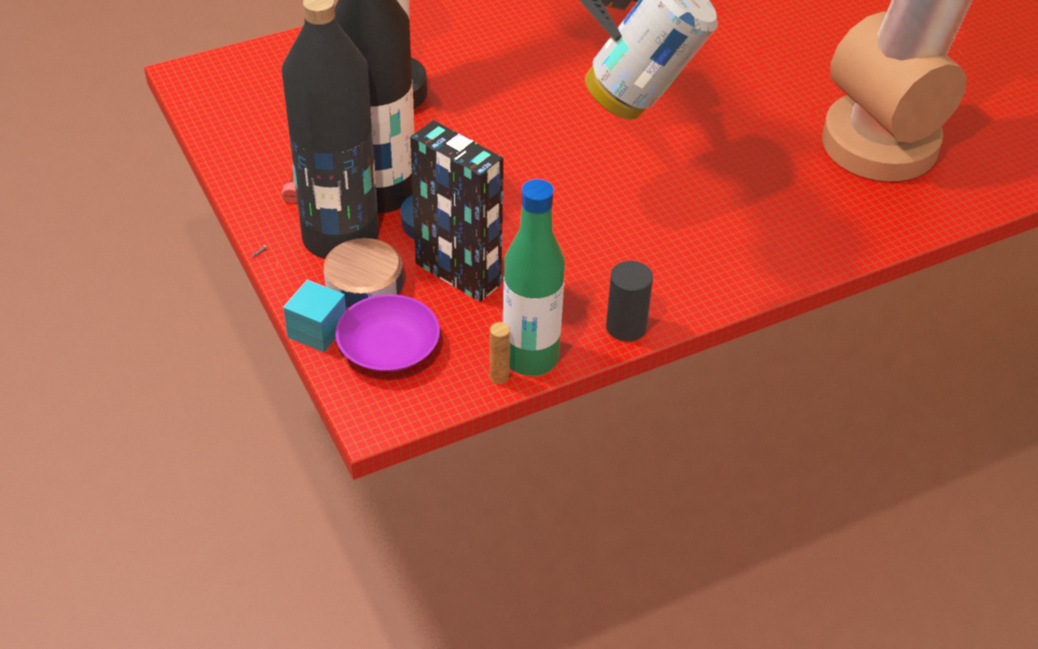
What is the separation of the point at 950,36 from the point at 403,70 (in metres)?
0.621

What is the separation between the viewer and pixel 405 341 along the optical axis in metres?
1.514

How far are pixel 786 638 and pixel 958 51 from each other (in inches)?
36.16

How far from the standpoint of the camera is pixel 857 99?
168.8 cm

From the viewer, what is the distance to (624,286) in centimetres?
147.0

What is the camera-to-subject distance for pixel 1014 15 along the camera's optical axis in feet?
6.448

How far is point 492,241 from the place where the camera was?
1.516 meters

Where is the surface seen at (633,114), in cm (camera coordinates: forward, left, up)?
(136.8, -11.0, 20.1)

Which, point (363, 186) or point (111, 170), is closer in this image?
point (363, 186)

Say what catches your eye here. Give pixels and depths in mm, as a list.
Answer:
- block (314, 315): 1479 mm
- cylinder (499, 353): 1445 mm

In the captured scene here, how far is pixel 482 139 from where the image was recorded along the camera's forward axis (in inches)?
69.06

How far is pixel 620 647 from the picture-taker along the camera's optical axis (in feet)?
7.185

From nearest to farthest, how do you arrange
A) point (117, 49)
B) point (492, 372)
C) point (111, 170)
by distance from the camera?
point (492, 372)
point (111, 170)
point (117, 49)

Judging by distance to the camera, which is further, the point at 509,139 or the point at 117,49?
the point at 117,49

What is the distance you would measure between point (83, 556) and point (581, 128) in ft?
3.647

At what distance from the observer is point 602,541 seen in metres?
2.325

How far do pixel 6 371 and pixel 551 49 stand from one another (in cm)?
124.8

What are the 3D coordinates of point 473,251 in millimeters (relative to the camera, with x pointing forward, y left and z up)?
(1513, 48, 77)
